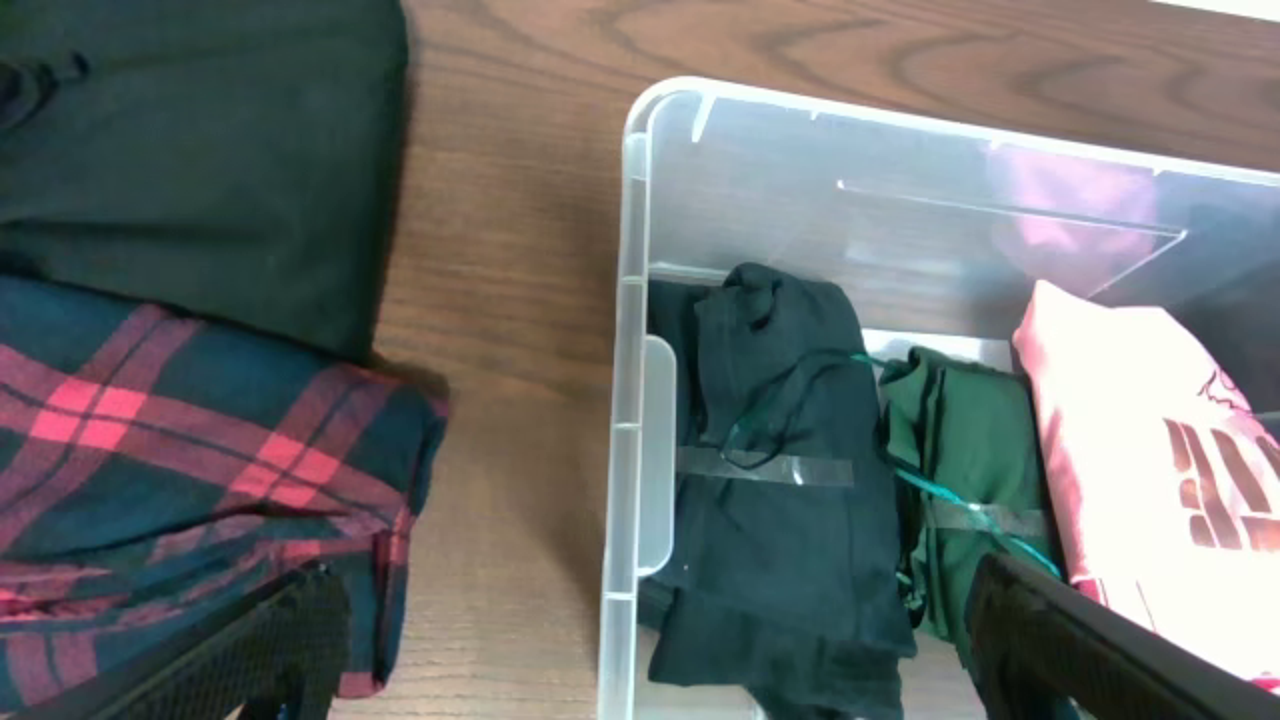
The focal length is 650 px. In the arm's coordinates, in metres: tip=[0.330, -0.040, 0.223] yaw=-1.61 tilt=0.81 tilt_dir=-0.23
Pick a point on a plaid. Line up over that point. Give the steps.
Plaid: at (215, 457)
Spot straight below the gripper: (545, 585)
Error right in the image ≈ -0.136 m
Error up in the image ≈ 0.046 m
Image right, in the arm's axes = (cos(yaw), sin(yaw)) = (cos(-1.61), sin(-1.61)) = (-0.039, -0.999)
Image up, in the arm's axes = (-sin(yaw), cos(yaw)) = (0.999, -0.039)
Move = error right × image right + error up × image up = -0.136 × (-0.039, -0.999) + 0.046 × (0.999, -0.039) = (0.051, 0.134) m
Goal = tip + move = (0.330, -0.040) + (0.051, 0.134) = (0.381, 0.094) m
Distance to move = √(0.051² + 0.134²) = 0.143 m
Lined up before moving (within 0.02 m)? 0.143 ≥ 0.02, so no
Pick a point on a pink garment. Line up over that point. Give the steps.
Pink garment: at (1163, 457)
Spot straight below the gripper: (545, 585)
Error right in the image ≈ 0.287 m
Error up in the image ≈ 0.061 m
Image right, in the arm's axes = (cos(yaw), sin(yaw)) = (cos(-1.61), sin(-1.61)) = (-0.039, -0.999)
Image up, in the arm's axes = (-sin(yaw), cos(yaw)) = (0.999, -0.039)
Move = error right × image right + error up × image up = 0.287 × (-0.039, -0.999) + 0.061 × (0.999, -0.039) = (0.050, -0.289) m
Goal = tip + move = (0.330, -0.040) + (0.050, -0.289) = (0.380, -0.329) m
Distance to move = √(0.050² + (-0.289)²) = 0.293 m
Lined up before moving (within 0.02 m)? 0.293 ≥ 0.02, so no
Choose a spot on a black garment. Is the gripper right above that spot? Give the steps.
Black garment: at (203, 161)
Spot straight below the gripper: (545, 585)
Error right in the image ≈ -0.168 m
Error up in the image ≈ 0.178 m
Image right, in the arm's axes = (cos(yaw), sin(yaw)) = (cos(-1.61), sin(-1.61)) = (-0.039, -0.999)
Image up, in the arm's axes = (-sin(yaw), cos(yaw)) = (0.999, -0.039)
Move = error right × image right + error up × image up = -0.168 × (-0.039, -0.999) + 0.178 × (0.999, -0.039) = (0.184, 0.161) m
Goal = tip + move = (0.330, -0.040) + (0.184, 0.161) = (0.514, 0.121) m
Distance to move = √(0.184² + 0.161²) = 0.244 m
Lined up (within 0.02 m)? 0.244 ≥ 0.02, so no
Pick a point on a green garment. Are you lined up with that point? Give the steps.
Green garment: at (957, 429)
Spot straight below the gripper: (545, 585)
Error right in the image ≈ 0.182 m
Error up in the image ≈ 0.071 m
Image right, in the arm's axes = (cos(yaw), sin(yaw)) = (cos(-1.61), sin(-1.61)) = (-0.039, -0.999)
Image up, in the arm's axes = (-sin(yaw), cos(yaw)) = (0.999, -0.039)
Move = error right × image right + error up × image up = 0.182 × (-0.039, -0.999) + 0.071 × (0.999, -0.039) = (0.064, -0.185) m
Goal = tip + move = (0.330, -0.040) + (0.064, -0.185) = (0.394, -0.225) m
Distance to move = √(0.064² + (-0.185)²) = 0.196 m
Lined up (within 0.02 m)? 0.196 ≥ 0.02, so no
